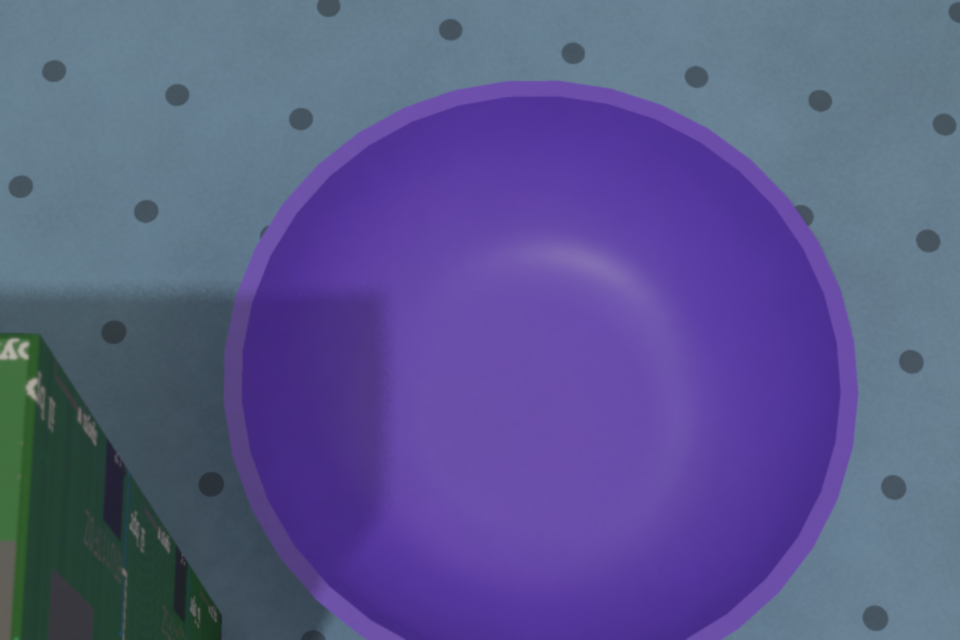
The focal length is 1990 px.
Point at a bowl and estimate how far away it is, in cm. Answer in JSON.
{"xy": [540, 374], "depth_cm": 36.3}
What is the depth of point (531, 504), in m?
0.36
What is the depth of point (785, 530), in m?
0.33
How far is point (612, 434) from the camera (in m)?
0.36
